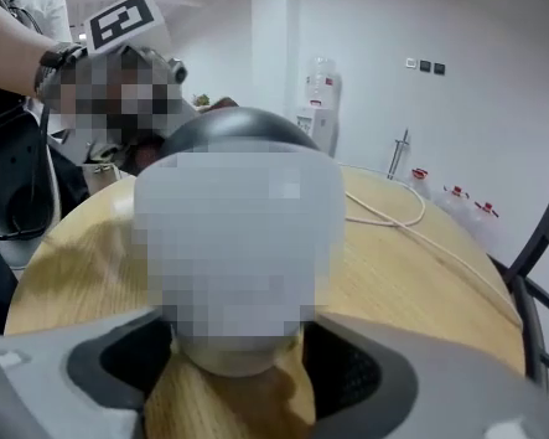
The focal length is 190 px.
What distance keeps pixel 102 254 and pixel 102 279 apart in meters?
0.038

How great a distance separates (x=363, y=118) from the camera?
154.2 centimetres

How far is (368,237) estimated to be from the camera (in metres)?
0.203

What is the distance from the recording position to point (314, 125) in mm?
1578

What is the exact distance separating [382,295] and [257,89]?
235.0cm

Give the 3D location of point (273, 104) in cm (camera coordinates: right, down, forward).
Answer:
(2.5, -123.9, 186.6)

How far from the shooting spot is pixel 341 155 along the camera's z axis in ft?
5.950

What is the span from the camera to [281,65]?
1.597 meters

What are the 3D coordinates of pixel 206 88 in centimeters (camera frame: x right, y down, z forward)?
(-102.9, -217.3, 256.6)

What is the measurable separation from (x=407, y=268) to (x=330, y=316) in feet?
0.457

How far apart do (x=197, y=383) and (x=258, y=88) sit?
2.394 m

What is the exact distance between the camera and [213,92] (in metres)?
2.500

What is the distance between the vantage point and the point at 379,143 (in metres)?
1.544

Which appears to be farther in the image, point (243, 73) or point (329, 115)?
point (243, 73)

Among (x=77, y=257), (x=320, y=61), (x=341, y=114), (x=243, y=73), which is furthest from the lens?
(x=243, y=73)

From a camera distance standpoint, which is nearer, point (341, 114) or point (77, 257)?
point (77, 257)

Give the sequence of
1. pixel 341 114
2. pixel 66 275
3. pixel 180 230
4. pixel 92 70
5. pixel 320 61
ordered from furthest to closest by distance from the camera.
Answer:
pixel 341 114 > pixel 320 61 > pixel 66 275 > pixel 92 70 > pixel 180 230

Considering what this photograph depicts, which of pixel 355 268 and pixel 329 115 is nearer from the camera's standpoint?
pixel 355 268

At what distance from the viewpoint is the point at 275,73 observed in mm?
1685

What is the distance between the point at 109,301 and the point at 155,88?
16.8 centimetres

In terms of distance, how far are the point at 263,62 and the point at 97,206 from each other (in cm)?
225.2

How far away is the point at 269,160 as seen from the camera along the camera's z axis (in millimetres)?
56

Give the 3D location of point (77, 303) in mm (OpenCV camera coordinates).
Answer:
(-152, 69, 90)
